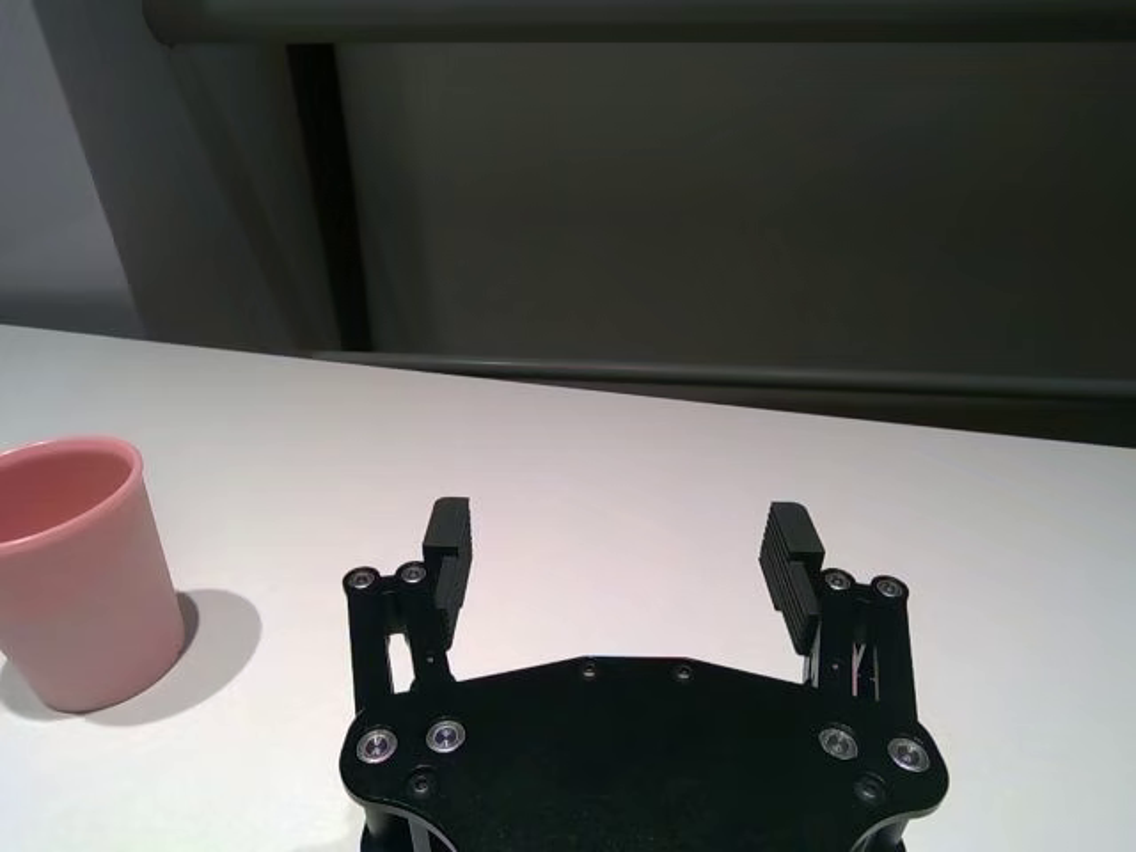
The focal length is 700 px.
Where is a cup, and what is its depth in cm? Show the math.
Location: (93, 631)
Endpoints: (43, 442), (109, 705)
Apparent size = √((109 - 43)² + (705 - 442)²) = 271 px
True size ≈ 10.2 cm
Depth = focal length · true size / apparent size = 700 · 10.2 / 271 = 26.3 cm
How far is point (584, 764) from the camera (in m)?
0.101
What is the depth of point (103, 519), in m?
0.230
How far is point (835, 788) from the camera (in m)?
0.099
